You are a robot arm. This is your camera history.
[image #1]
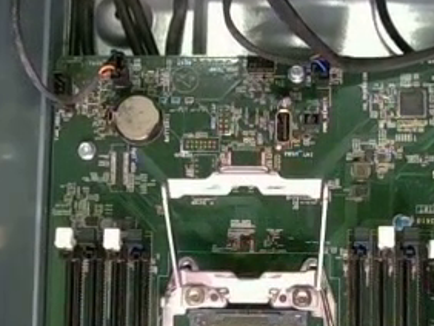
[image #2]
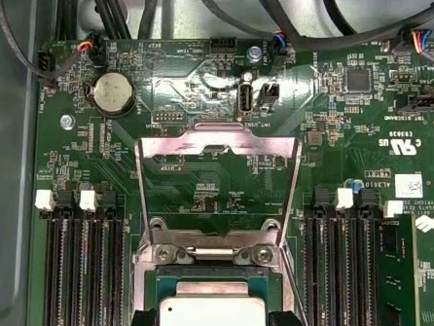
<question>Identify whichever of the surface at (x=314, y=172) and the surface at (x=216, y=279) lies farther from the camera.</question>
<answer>The surface at (x=314, y=172).</answer>
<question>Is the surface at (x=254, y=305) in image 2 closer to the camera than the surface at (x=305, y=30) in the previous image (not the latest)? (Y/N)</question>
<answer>Y.</answer>
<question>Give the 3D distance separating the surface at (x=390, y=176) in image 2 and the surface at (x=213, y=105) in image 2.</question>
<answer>Approximately 93 mm.</answer>
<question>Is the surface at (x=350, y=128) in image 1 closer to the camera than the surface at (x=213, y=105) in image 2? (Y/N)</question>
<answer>N.</answer>
